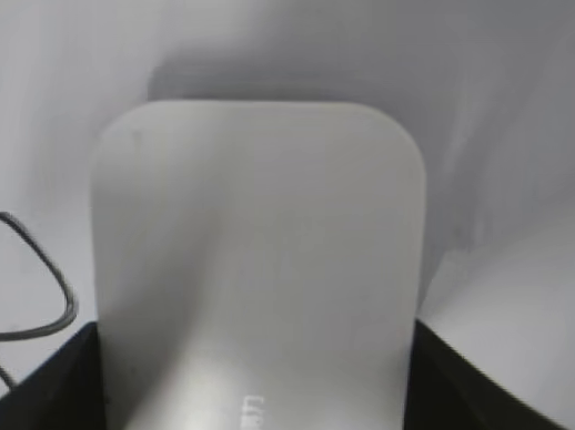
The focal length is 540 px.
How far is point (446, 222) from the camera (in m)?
0.125
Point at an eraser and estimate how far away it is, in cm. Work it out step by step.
Pixel: (255, 251)
Edge pixels: (98, 313), (413, 313)
Span in pixels = 413 − 98 = 315 px
Real span ≈ 6.0 cm
Distance from the camera = focal length × real span ÷ span in pixels = 540 × 6.0 ÷ 315 = 10.3 cm
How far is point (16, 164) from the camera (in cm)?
13.0
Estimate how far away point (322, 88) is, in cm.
11.7
